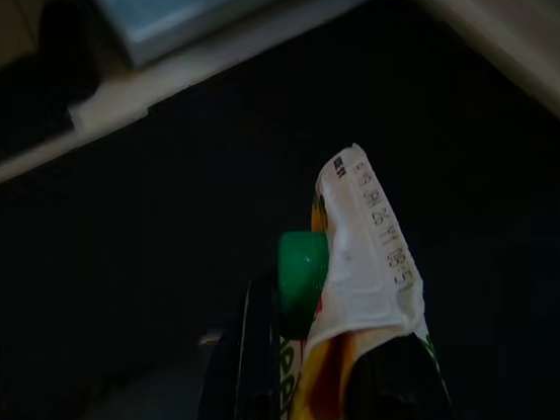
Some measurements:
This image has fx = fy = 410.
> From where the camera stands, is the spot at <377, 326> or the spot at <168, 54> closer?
the spot at <377, 326>
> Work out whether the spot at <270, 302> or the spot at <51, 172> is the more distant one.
the spot at <51, 172>
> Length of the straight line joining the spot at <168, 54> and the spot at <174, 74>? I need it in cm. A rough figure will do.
4 cm
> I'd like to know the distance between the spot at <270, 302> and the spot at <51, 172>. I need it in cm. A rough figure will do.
73 cm
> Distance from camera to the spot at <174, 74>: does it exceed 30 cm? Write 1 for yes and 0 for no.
1
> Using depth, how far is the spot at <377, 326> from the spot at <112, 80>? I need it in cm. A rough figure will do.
78 cm
